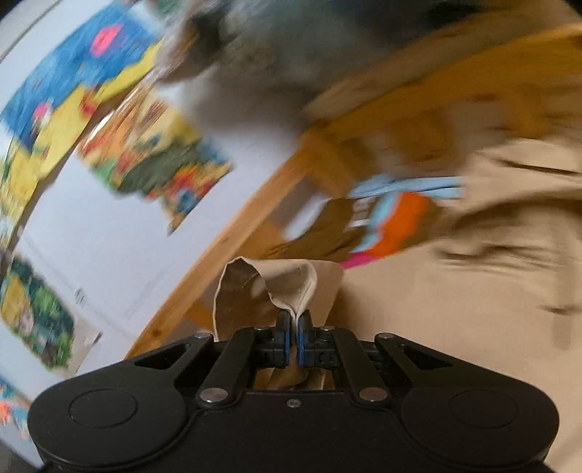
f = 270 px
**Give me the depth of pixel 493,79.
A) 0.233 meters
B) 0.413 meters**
A)

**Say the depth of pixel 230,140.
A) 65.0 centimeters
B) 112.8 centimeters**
A)

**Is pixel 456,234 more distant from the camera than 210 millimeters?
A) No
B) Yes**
B)

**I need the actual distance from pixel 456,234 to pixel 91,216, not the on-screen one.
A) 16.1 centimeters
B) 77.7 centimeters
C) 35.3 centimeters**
B)

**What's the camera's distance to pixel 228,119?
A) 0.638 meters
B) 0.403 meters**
A)

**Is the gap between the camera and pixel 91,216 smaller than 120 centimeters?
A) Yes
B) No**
A)

